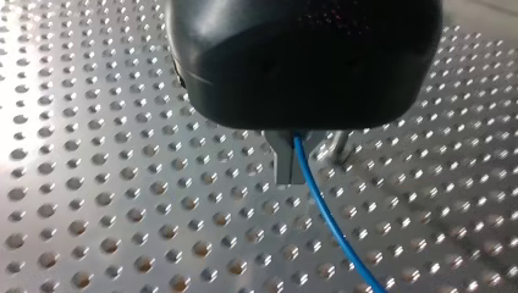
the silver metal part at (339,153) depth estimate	0.233 meters.
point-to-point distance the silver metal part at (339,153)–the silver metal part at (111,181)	0.136 meters.
